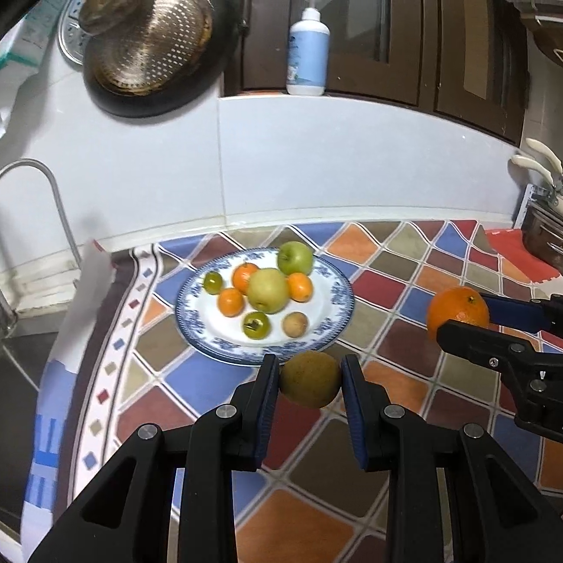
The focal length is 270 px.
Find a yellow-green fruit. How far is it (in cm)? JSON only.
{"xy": [311, 378], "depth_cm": 11.2}
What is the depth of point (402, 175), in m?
0.424
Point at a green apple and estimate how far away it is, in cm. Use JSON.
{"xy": [294, 257], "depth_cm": 33.8}
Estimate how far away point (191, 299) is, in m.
0.307
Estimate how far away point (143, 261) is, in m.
0.363
